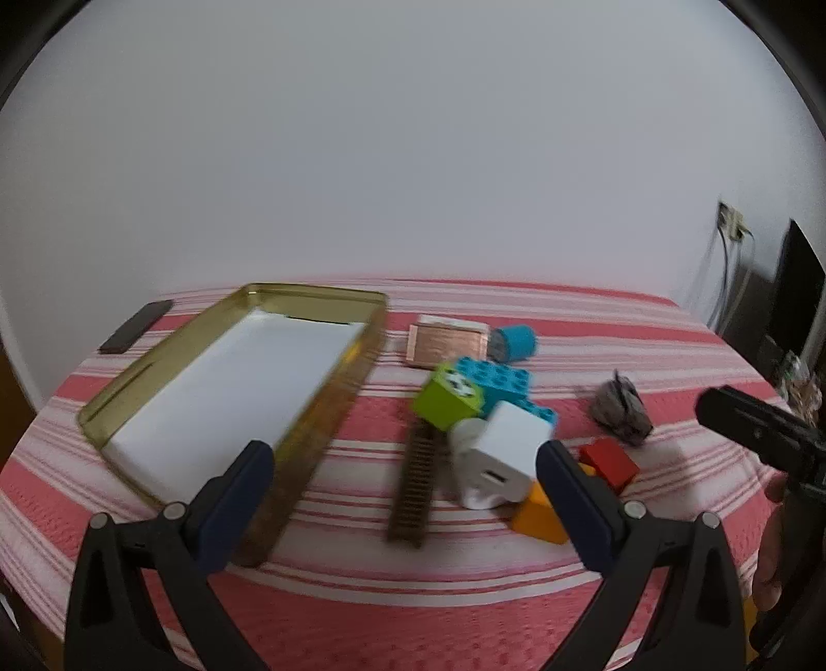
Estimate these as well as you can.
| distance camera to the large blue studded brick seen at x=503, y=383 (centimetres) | 22 |
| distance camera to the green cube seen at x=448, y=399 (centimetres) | 20 |
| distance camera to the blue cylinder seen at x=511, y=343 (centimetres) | 29 |
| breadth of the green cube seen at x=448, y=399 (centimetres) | 4 |
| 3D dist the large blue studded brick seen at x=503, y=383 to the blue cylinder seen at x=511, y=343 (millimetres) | 80 |
